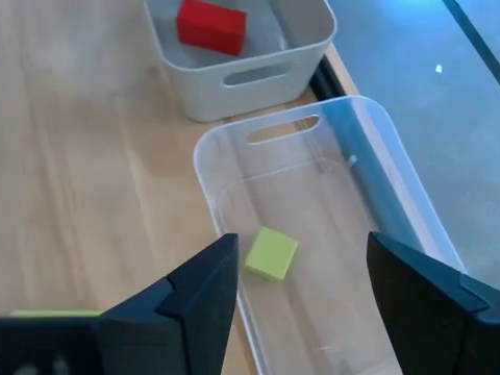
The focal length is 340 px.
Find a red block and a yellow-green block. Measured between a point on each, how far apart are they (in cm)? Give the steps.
Red block: at (209, 24), depth ≈ 31.8 cm
Yellow-green block: at (274, 246), depth ≈ 25.7 cm
Offset across the image ≈ 20.8 cm
Depth offset = 31.8 − 25.7 = 6.1 cm
Distance = √(offset across the image² + depth offset²) = √(20.8² + 6.1²) = 21.7 cm
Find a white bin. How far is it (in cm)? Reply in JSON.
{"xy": [225, 84], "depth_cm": 26.4}
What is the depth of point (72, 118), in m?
0.298
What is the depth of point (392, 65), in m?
1.364
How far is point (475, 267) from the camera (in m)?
1.096
